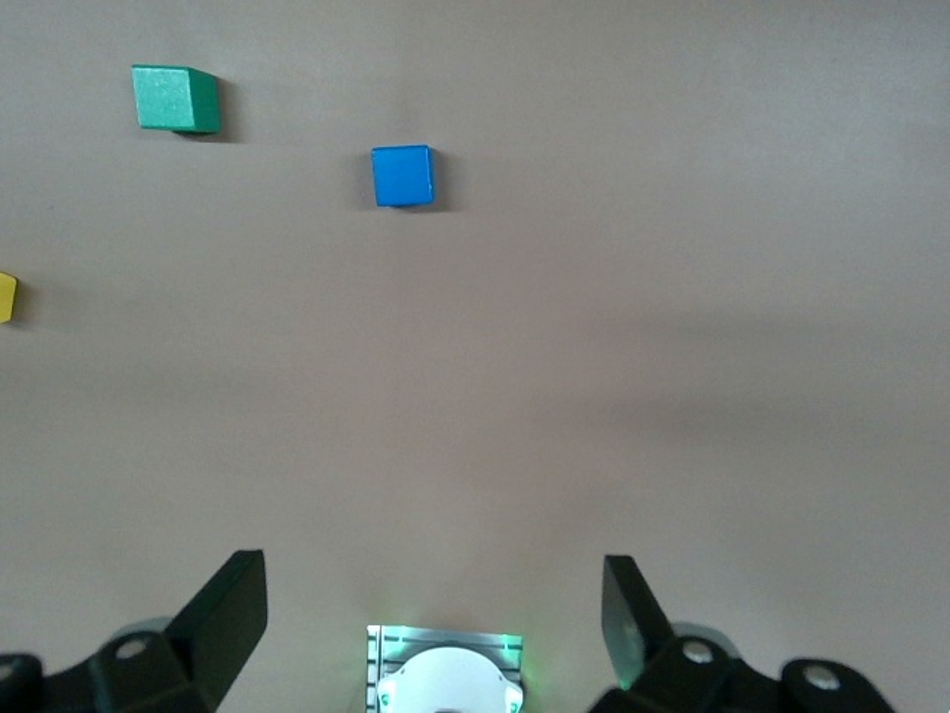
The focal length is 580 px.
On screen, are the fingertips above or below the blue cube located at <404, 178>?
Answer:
below
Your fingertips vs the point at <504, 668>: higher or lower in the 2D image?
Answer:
higher
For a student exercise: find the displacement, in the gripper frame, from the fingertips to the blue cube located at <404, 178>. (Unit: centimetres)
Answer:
left: 5.0 centimeters / up: 17.5 centimeters / forward: 35.2 centimeters
